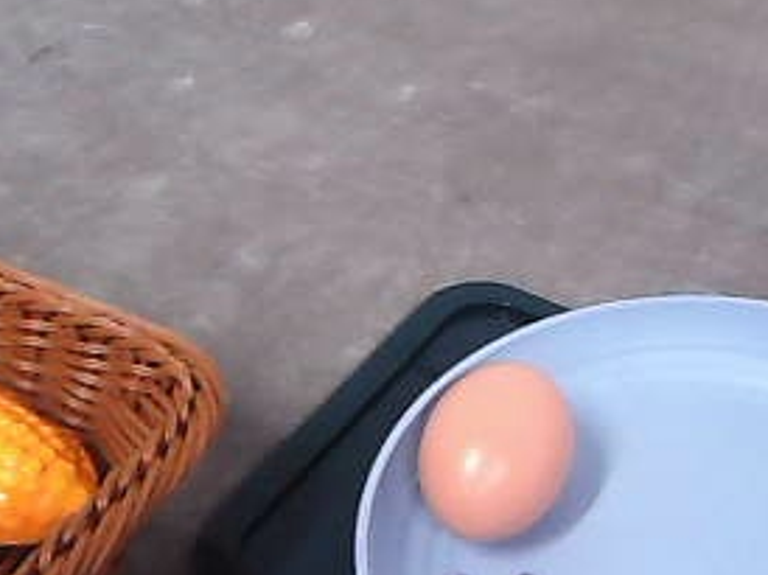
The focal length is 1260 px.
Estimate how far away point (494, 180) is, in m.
0.53
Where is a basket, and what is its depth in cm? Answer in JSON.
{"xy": [51, 340], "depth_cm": 37.1}
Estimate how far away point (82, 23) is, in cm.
63.0
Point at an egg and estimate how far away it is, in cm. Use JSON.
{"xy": [500, 438], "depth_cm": 35.1}
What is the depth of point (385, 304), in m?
0.47
